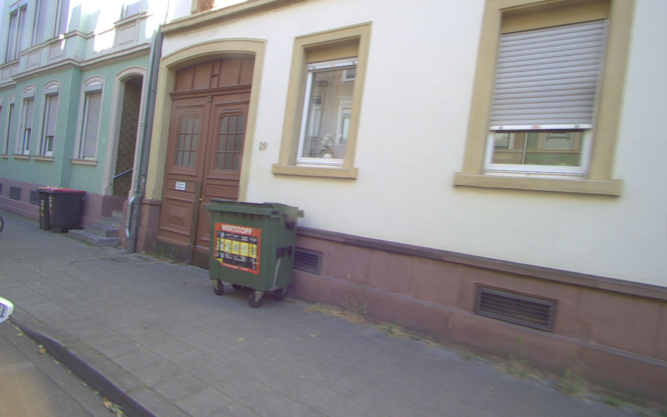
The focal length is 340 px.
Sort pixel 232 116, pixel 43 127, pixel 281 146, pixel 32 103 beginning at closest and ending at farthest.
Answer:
pixel 281 146, pixel 232 116, pixel 43 127, pixel 32 103

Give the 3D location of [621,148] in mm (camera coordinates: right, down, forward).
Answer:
(2752, -636, 3294)

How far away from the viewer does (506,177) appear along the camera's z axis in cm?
399

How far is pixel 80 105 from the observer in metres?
9.51

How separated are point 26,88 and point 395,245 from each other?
44.6 ft

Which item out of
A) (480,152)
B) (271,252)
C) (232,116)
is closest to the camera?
(480,152)

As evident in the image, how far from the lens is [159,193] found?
24.4 feet

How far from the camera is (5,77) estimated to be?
13186 millimetres

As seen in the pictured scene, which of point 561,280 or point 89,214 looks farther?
point 89,214

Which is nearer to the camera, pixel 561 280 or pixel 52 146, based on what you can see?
pixel 561 280

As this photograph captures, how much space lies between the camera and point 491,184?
379 cm

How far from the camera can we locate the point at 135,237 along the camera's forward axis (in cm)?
730

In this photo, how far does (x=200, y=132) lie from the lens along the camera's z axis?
6896mm

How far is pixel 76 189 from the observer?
9342mm

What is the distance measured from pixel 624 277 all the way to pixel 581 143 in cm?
161

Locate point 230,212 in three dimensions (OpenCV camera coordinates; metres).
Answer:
(-1.40, -0.07, 4.61)

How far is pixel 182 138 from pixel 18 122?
8.10m

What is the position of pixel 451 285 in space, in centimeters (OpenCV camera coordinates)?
(135, 75, 396)

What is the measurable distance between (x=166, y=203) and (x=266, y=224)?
163 inches

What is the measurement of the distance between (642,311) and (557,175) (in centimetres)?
145

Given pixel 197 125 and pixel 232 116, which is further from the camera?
pixel 197 125

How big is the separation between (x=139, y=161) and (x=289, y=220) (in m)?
4.94

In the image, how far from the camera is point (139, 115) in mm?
7802
